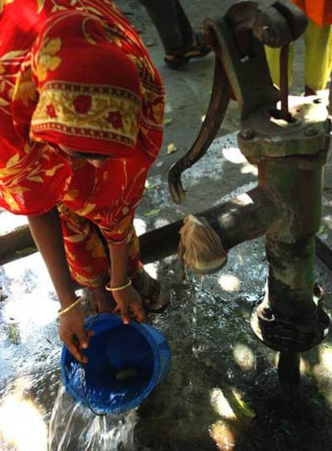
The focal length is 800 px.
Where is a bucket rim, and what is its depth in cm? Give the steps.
Location: (148, 385)
Endpoints: (83, 404), (151, 325)
Span in the image = sqrt((151 - 83)^2 + (404 - 325)^2) = 104 px
Physical span ≈ 25.1 cm
Depth = focal length * physical span / span in the image = 800 * 25.1 / 104 = 193.1 cm
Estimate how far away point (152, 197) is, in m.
2.701
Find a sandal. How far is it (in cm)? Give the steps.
Location: (188, 54)
Endpoints: (167, 65), (205, 44)
Span in the image = sqrt((205 - 167)^2 + (65 - 44)^2) = 43 px
Physical span ≈ 20.4 cm
Depth = focal length * physical span / span in the image = 800 * 20.4 / 43 = 379.5 cm
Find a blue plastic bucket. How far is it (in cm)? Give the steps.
Location: (116, 365)
Endpoints: (70, 395), (163, 336)
Span in the image = sqrt((163 - 70)^2 + (395 - 336)^2) = 110 px
Physical span ≈ 28.5 cm
Depth = focal length * physical span / span in the image = 800 * 28.5 / 110 = 207.3 cm
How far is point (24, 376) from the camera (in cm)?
220.3
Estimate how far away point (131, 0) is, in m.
4.734
